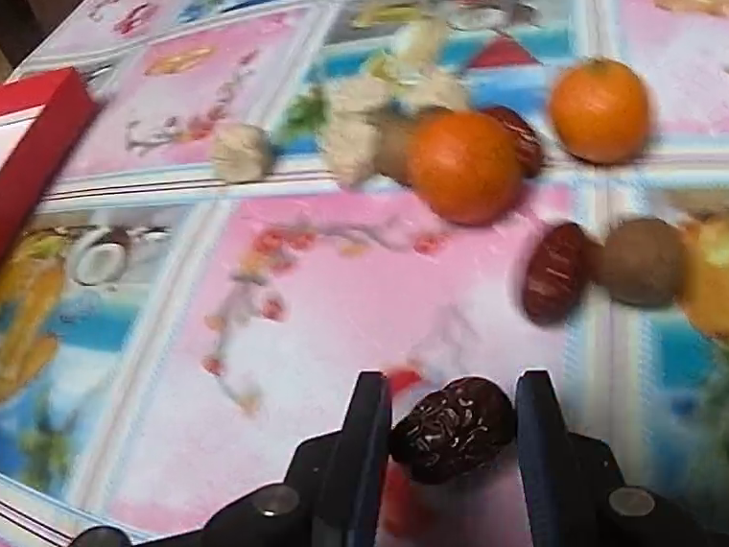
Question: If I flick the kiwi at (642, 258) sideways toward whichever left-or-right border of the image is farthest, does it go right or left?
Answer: left

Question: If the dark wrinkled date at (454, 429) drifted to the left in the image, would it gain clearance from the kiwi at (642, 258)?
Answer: yes

